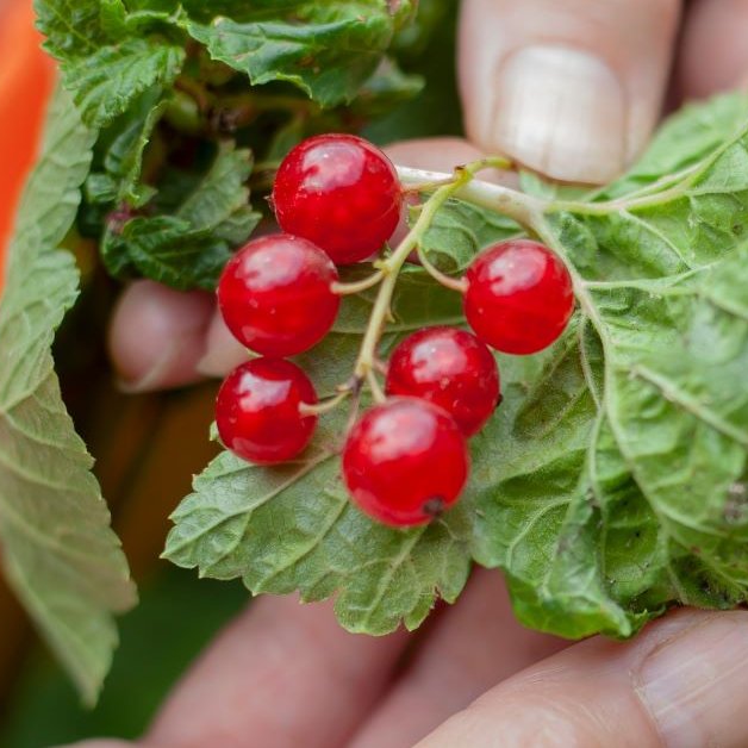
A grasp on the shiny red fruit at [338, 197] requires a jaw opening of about 0.011m.
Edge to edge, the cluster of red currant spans 0.031m.
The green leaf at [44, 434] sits 0.186m from the camera.
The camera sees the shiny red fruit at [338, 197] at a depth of 0.178m.
